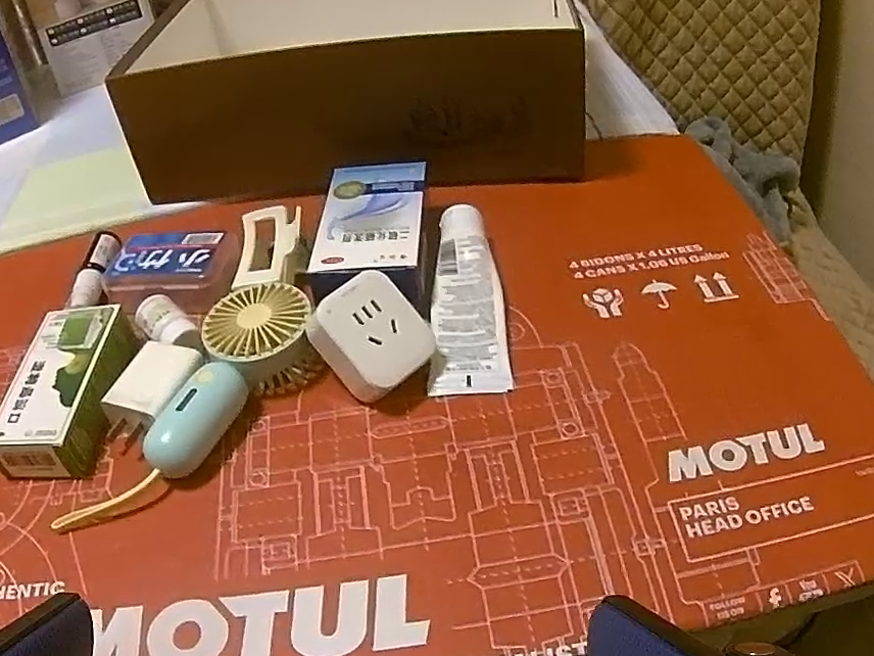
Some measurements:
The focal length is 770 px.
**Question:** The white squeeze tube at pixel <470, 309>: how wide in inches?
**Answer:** 1.6 inches

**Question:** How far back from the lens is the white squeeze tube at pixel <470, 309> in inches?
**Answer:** 17.0 inches

